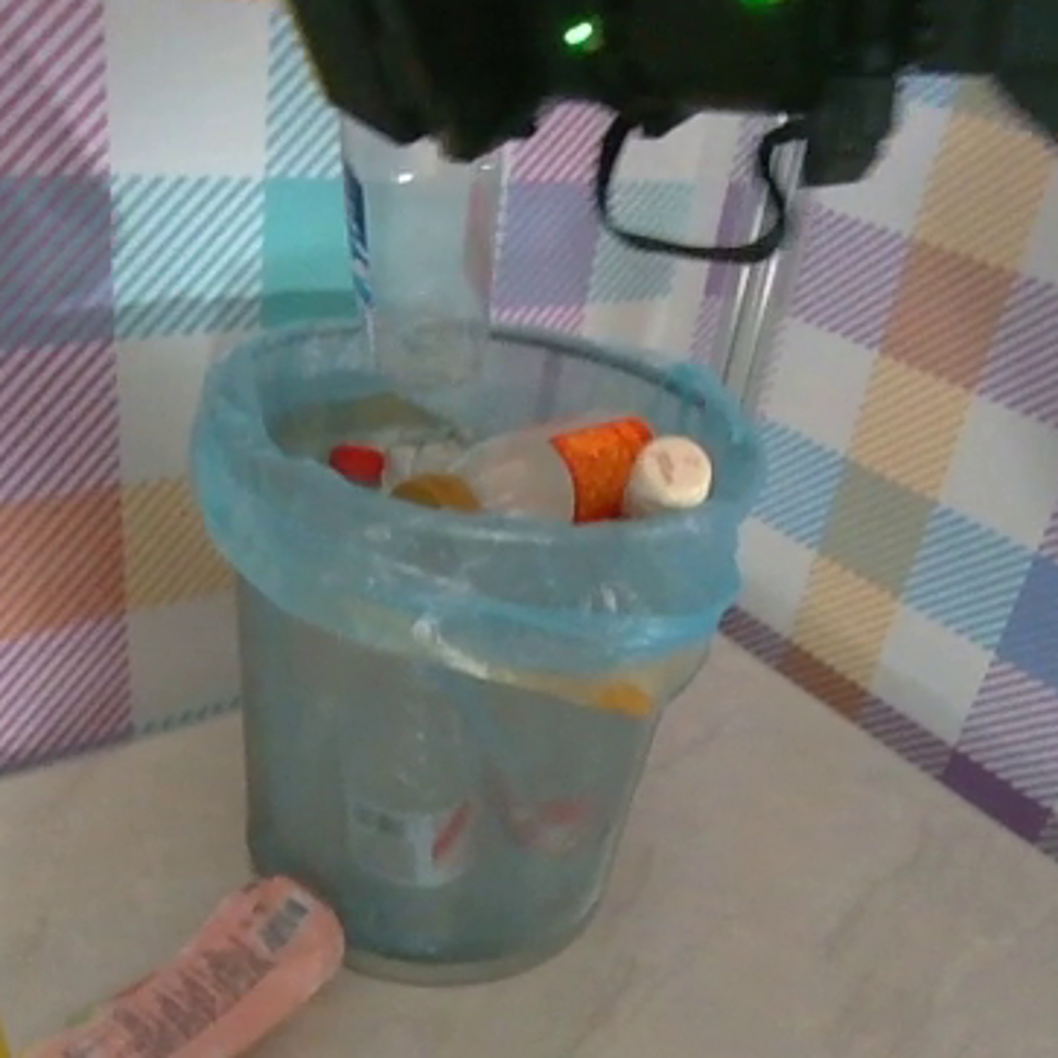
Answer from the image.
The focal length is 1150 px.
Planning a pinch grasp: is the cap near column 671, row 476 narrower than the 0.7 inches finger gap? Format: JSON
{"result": false}
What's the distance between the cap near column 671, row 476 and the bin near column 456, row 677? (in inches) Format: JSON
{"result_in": 5}
